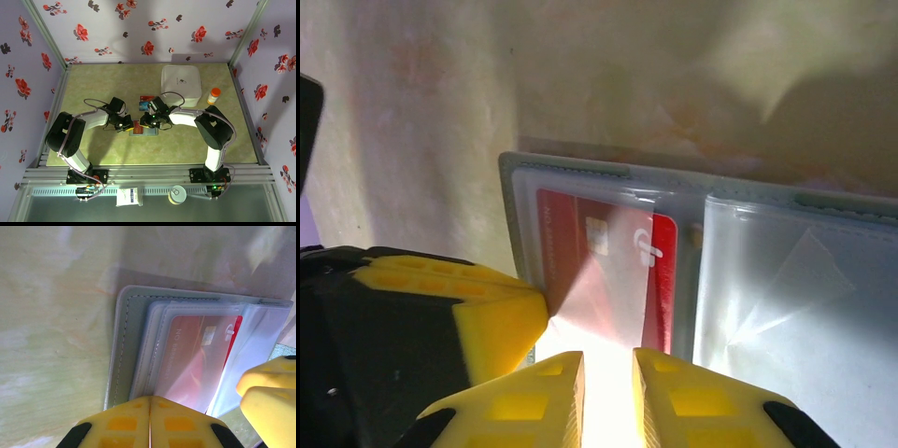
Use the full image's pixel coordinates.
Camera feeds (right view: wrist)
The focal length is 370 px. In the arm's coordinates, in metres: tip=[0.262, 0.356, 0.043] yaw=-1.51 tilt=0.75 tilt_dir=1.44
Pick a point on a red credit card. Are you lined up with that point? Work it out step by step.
Red credit card: at (597, 250)
Going straight down, the gripper lands at: (651, 334)
Gap right in the image ≈ -0.019 m
Gap up in the image ≈ 0.022 m
Image right, in the arm's axes = (cos(yaw), sin(yaw)) = (cos(-1.51), sin(-1.51)) = (0.061, -0.998)
Image up, in the arm's axes = (-sin(yaw), cos(yaw)) = (0.998, 0.061)
Move = gap right * image right + gap up * image up = -0.019 * (0.061, -0.998) + 0.022 * (0.998, 0.061) = (0.021, 0.020) m
Target = tip + move = (0.262, 0.356) + (0.021, 0.020) = (0.283, 0.376) m
Distance to move = sqrt(0.021^2 + 0.020^2) = 0.029 m
Lined up (within 0.02 m)? 0.029 >= 0.02, so no
